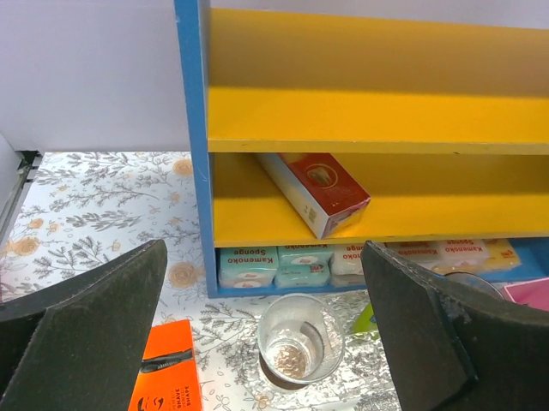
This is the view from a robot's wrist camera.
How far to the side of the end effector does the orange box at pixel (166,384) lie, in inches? left by 4.2
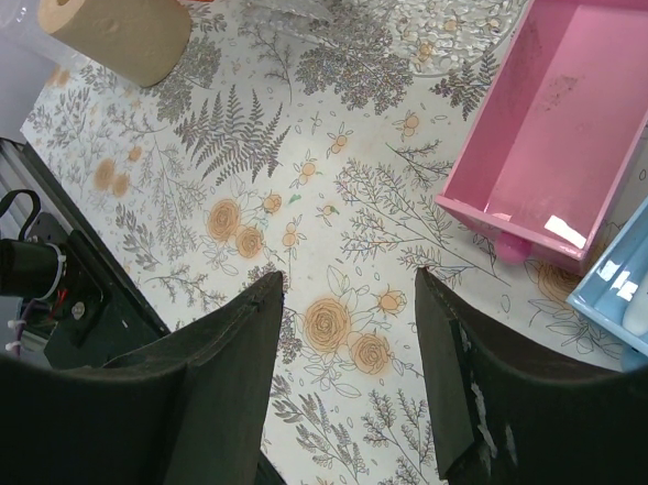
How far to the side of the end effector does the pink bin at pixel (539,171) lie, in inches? right by 4.7
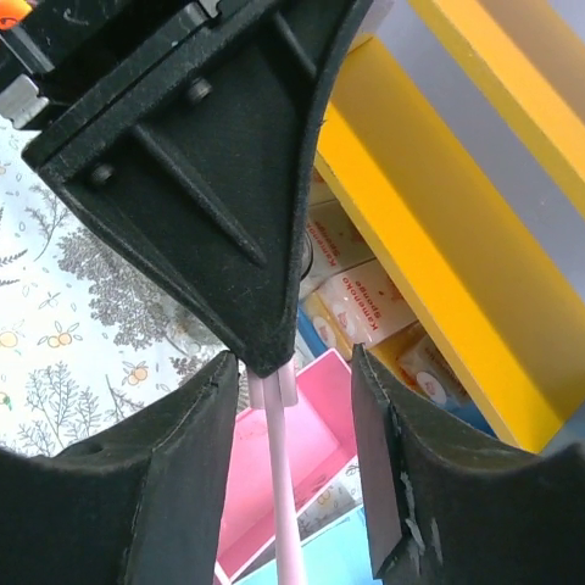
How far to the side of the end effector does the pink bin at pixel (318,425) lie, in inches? right by 0.7
